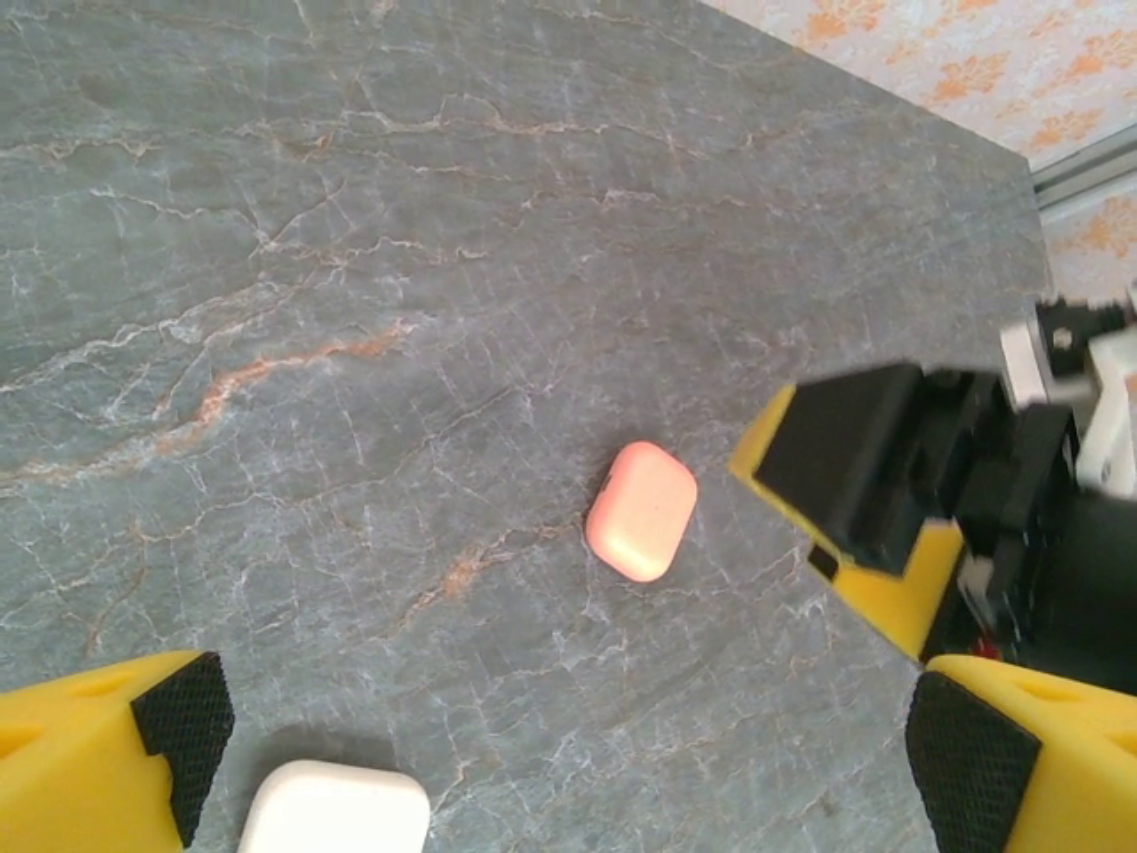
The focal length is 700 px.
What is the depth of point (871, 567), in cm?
19.8
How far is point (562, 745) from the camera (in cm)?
29.1
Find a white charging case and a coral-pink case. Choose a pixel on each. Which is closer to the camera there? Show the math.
White charging case: pixel (334, 809), depth: about 22.6 cm
Coral-pink case: pixel (642, 510), depth: about 31.0 cm
Compare the depths: 22.6 < 31.0
Closer: white charging case
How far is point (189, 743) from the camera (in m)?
0.087
